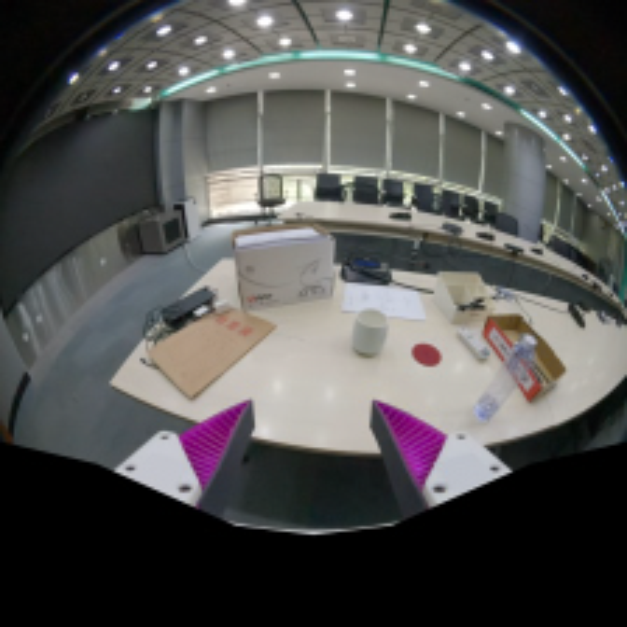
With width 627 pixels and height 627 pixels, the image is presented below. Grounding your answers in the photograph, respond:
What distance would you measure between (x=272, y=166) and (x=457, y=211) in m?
4.263

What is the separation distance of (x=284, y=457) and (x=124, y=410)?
3.596ft

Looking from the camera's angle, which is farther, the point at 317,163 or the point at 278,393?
the point at 317,163

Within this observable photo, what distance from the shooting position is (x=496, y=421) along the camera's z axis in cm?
42.9

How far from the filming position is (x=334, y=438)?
1.451 feet

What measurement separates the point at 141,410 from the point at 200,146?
194.35 inches

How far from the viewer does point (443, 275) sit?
0.826 meters

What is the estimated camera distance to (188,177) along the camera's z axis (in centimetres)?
366.7

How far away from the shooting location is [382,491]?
95.2 centimetres

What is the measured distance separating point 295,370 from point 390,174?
545.1 centimetres

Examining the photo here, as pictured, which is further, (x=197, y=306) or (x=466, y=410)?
(x=197, y=306)

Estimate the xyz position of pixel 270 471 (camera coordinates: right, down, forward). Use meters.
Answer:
(-0.233, 0.826, 1.054)

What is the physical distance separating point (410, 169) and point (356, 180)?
1.418m

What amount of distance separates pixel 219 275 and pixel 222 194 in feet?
15.447

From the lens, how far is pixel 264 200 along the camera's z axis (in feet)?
14.293

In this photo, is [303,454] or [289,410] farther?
[303,454]

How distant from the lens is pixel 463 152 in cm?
413.2

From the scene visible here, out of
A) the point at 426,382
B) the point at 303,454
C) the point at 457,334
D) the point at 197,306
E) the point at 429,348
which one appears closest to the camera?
the point at 426,382

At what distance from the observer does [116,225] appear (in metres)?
2.614

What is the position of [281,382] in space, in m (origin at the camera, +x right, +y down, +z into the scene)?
(-0.080, 0.166, 0.561)

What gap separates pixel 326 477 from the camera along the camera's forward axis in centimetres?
104.0

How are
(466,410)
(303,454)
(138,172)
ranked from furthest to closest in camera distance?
(138,172), (303,454), (466,410)

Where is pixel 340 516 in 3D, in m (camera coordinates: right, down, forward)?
(0.120, 0.978, 0.848)
